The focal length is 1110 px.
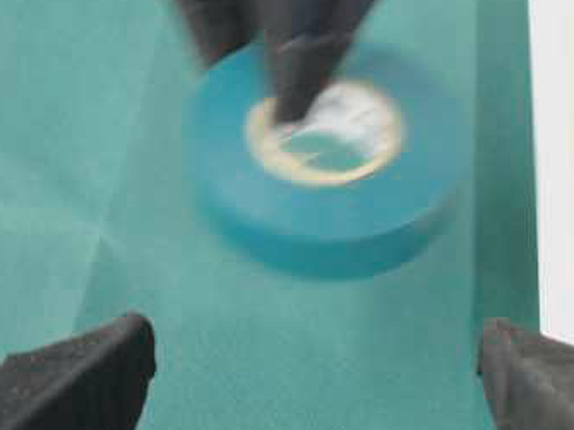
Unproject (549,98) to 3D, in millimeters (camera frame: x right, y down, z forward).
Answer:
(89, -39, 377)

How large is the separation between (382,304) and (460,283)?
2.7 centimetres

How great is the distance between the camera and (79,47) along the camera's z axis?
1.380ft

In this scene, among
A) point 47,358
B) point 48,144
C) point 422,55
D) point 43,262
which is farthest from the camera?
point 422,55

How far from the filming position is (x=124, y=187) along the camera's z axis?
0.377 m

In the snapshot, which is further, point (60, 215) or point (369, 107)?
point (60, 215)

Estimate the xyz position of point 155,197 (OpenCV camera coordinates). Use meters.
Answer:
(-0.044, -0.006, 0.375)

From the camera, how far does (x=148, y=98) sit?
40.5cm

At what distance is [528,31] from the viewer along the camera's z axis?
17.20 inches

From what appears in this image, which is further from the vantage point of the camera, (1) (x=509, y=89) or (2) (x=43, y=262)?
(1) (x=509, y=89)

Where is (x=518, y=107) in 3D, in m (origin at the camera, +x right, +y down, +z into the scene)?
(0.085, -0.040, 0.410)

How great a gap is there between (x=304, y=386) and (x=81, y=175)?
0.361ft

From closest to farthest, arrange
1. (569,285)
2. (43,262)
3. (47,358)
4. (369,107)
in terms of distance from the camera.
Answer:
1. (47,358)
2. (369,107)
3. (569,285)
4. (43,262)

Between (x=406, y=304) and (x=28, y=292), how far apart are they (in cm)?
11.8

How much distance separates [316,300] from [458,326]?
4.5 cm

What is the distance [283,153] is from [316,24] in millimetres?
27

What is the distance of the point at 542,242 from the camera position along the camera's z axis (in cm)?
32.9

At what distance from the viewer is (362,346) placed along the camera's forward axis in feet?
1.113

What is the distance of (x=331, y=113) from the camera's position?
0.234 metres

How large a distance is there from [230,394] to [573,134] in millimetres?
160

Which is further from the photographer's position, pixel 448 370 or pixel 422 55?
pixel 422 55

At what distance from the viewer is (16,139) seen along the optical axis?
1.277 feet

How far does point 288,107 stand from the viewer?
231 mm
